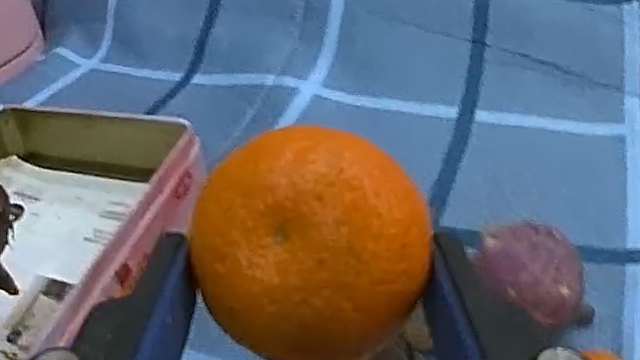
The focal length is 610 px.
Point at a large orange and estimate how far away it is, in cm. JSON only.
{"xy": [308, 233], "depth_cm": 10.0}
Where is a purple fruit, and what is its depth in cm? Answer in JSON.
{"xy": [529, 265], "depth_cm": 20.4}
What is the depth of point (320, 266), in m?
0.098
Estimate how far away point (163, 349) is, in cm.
8.9
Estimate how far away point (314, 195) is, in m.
0.102
